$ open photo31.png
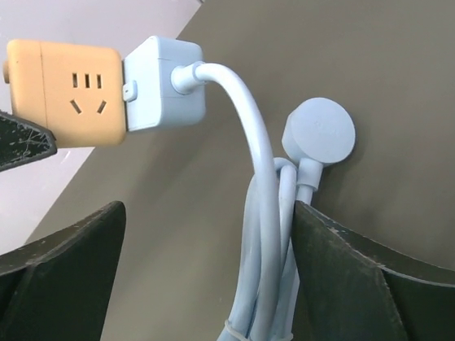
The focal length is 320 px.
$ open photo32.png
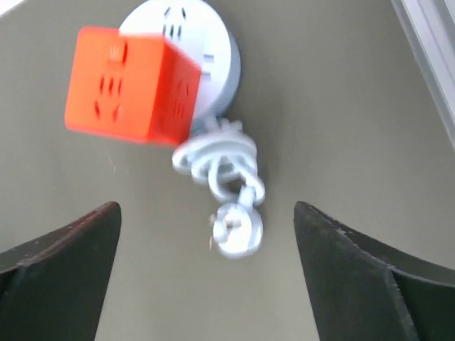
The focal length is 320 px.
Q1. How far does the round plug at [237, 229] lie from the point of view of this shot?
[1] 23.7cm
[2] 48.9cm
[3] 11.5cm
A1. [1] 23.7cm

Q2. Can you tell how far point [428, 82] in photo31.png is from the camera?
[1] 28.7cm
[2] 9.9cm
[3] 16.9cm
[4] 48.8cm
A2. [3] 16.9cm

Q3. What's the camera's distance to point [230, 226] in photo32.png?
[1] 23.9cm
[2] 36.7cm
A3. [1] 23.9cm

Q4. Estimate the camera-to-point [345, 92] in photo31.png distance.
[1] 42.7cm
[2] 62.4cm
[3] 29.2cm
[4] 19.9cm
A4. [4] 19.9cm

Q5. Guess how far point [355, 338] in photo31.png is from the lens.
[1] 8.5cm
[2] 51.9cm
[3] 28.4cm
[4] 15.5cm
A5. [1] 8.5cm

